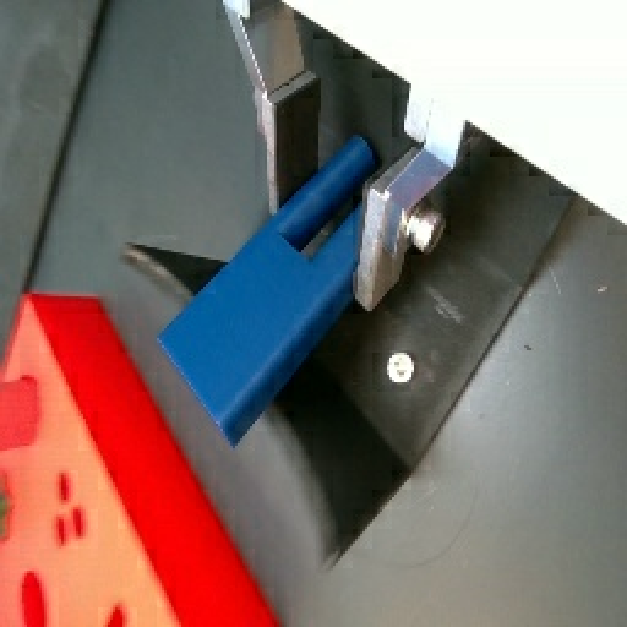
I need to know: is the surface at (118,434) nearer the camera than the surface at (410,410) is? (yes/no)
no

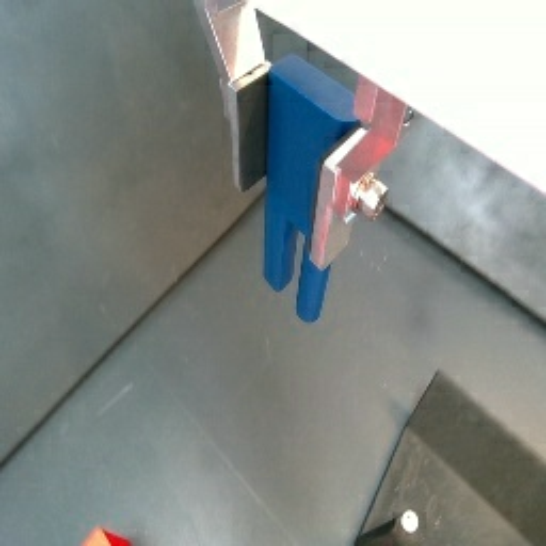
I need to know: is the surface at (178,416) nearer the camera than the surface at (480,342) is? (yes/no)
yes

